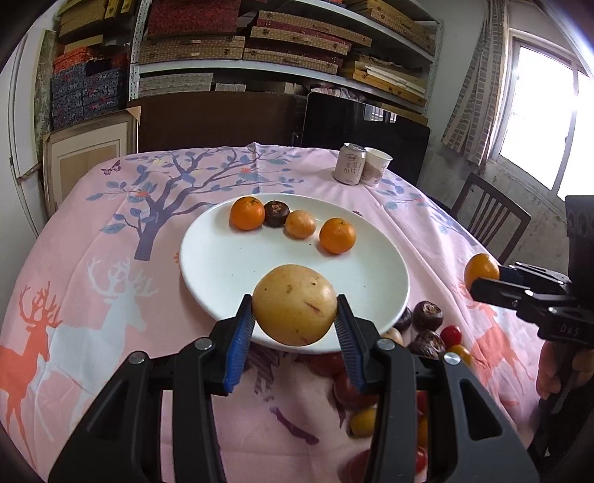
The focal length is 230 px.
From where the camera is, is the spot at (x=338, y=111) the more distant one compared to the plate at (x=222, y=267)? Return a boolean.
true
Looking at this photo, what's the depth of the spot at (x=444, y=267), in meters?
0.31 meters
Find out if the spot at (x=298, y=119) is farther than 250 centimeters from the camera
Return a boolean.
false
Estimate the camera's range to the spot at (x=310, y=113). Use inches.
41 inches
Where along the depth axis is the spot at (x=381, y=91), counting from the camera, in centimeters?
115 centimeters
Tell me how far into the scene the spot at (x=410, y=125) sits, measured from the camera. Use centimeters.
123 centimeters
